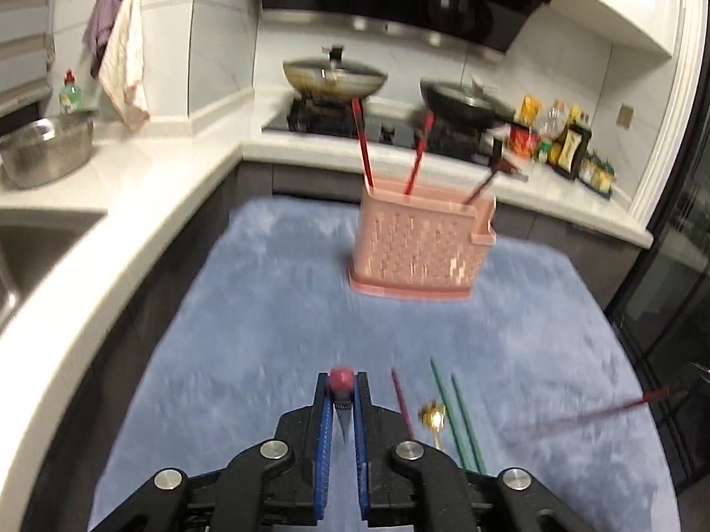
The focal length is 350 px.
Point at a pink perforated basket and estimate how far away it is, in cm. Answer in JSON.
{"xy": [424, 245], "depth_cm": 42.8}
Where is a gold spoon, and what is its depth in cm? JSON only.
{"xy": [433, 413], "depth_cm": 33.0}
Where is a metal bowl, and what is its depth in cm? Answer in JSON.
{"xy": [64, 143], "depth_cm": 48.2}
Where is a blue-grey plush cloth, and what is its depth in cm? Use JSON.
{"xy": [271, 314], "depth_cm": 42.0}
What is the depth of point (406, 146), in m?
0.853
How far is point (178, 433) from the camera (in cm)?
28.6
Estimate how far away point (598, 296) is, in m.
1.012
